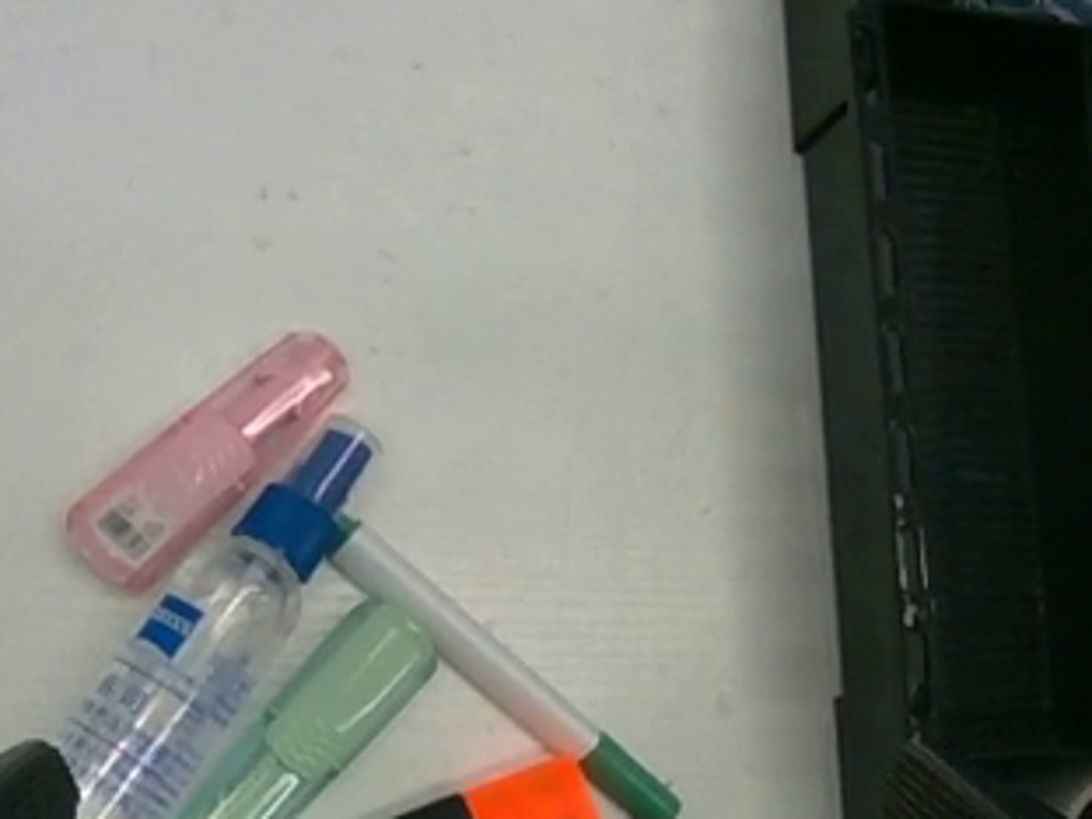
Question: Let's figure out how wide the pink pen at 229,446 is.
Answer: 2.5 cm

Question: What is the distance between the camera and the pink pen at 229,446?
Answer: 34.5 cm

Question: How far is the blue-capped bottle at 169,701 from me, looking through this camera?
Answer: 31.8 cm

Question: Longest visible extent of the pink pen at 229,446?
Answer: 8.5 cm

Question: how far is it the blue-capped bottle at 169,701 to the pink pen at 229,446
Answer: 6.9 cm

